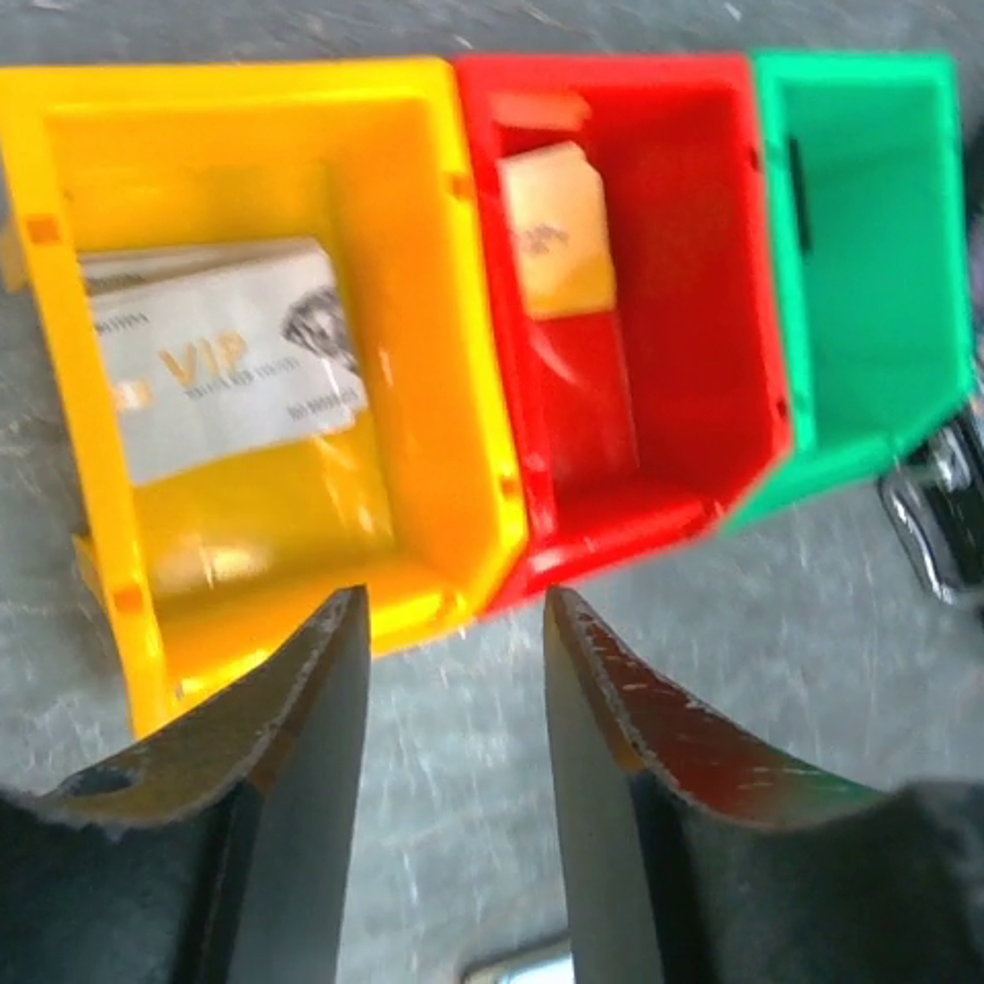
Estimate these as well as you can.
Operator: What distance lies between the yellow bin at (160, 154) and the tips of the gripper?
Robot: Around 7.0 in to the yellow bin.
